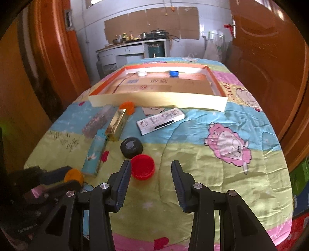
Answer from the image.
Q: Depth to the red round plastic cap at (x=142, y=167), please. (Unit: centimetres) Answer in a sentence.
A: The depth of the red round plastic cap at (x=142, y=167) is 13.7 cm.
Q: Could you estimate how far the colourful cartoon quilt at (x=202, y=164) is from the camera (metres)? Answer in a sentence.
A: Relative to the camera, the colourful cartoon quilt at (x=202, y=164) sits at a depth of 0.135 m.
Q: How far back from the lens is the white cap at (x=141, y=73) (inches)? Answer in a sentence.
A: The camera is separated from the white cap at (x=141, y=73) by 14.1 in.
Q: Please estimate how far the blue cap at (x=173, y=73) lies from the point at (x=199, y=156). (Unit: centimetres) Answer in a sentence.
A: The distance separating the blue cap at (x=173, y=73) and the point at (x=199, y=156) is roughly 27.3 cm.
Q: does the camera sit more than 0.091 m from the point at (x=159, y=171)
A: yes
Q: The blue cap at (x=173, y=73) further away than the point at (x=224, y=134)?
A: yes
